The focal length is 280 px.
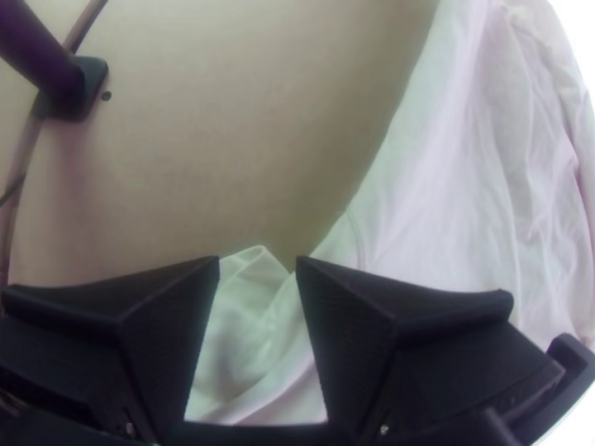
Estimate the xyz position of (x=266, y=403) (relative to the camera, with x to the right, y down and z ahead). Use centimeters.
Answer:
(-1.3, 9.7, 12.9)

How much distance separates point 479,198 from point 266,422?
0.654 ft

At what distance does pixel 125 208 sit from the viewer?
0.440ft

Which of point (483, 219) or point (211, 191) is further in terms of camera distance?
point (483, 219)

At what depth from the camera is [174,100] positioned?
14.1 centimetres

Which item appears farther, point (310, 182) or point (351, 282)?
point (310, 182)

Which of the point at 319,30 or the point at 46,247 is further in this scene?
the point at 319,30

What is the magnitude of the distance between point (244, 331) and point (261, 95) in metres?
0.133

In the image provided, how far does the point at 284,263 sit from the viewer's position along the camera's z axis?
0.497ft

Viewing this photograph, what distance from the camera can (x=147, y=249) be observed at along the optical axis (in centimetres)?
13.6

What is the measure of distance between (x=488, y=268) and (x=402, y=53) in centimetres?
17.0

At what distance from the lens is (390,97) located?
17.0 centimetres

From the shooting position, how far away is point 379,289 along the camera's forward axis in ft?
0.217

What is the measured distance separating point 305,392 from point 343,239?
8.5cm

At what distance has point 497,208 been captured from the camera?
6.96 inches

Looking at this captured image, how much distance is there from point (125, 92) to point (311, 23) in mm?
133

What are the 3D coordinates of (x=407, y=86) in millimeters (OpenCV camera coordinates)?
(81, -93, 173)

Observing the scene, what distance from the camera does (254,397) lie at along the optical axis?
0.127 meters

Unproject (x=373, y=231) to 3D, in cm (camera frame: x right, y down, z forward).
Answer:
(3.8, 0.5, 13.7)

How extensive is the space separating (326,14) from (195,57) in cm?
10.1

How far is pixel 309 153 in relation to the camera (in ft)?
0.514
